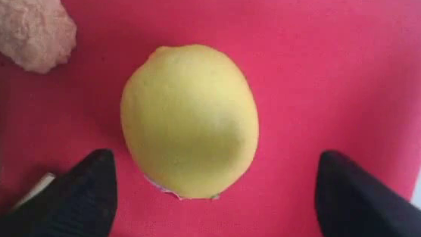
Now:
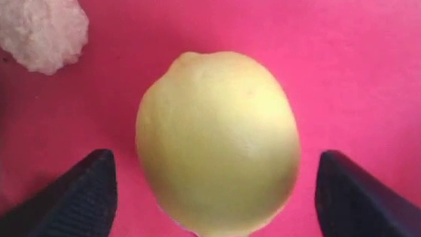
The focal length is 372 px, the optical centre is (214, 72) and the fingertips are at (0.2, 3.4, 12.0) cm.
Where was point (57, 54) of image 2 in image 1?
[51, 55]
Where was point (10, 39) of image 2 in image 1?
[9, 44]
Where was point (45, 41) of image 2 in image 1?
[41, 44]
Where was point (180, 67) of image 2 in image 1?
[155, 57]
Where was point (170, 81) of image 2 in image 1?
[147, 68]
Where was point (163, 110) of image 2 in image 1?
[142, 91]
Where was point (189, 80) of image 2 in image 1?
[163, 65]
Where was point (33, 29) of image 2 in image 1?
[30, 35]
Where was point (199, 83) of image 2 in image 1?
[171, 67]
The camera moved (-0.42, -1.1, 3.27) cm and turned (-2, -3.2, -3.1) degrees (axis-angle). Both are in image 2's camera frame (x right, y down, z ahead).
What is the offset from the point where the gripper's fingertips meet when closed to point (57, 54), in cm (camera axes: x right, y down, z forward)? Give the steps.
Same point in image 1: (51, 55)
Lens distortion: small
Without the rotation = (51, 55) rotated by (2, 3.2, 3.1) degrees = (76, 34)
Disparity in y = 34 - 54 = -20 px
Pixels from centre = 34 - 72 = -38 px
Depth = (focal length * move down - pixels from centre * move ahead) / disparity = (372 * (-1.1) - (-38) * 3.27) / (-20) = (-409.2 - (-124.26)) / (-20) = -284.94 / (-20) = 14.2 cm
Right of the camera = (x - centre x) * depth / focal length = (57 - 214) * 14.2 / 372 = -6.0 cm
Down from the camera = (y - centre y) * depth / focal length = (54 - 72) * 14.2 / 372 = -0.7 cm
From the fingertips = (right, down, depth) - fingertips = (-6.0, -0.7, 14.2) - (0.2, 3.4, 12.0) = (-6.2, -4.1, 2.2) cm
Would the fingertips close on that exact spot? no
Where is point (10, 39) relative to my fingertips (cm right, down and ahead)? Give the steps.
Same point in image 1: (9, 44)
Lens distortion: small
Without the rotation = (9, 44) rotated by (2, 3.2, 3.1) degrees = (37, 22)
Disparity in x = 37 - 10 = 27 px
Pixels from centre = 37 - 214 = -177 px
Depth = (focal length * move right - pixels from centre * move ahead) / disparity = (372 * (-0.42) - (-177) * 3.27) / 27 = (-156.24 - (-578.79)) / 27 = 422.55 / 27 = 15.7 cm
Right of the camera = (x - centre x) * depth / focal length = (10 - 214) * 15.7 / 372 = -8.6 cm
Down from the camera = (y - centre y) * depth / focal length = (39 - 72) * 15.7 / 372 = -1.4 cm
From the fingertips = (right, down, depth) - fingertips = (-8.6, -1.4, 15.7) - (0.2, 3.4, 12.0) = (-8.8, -4.8, 3.7) cm
Would the fingertips close on that exact spot? no
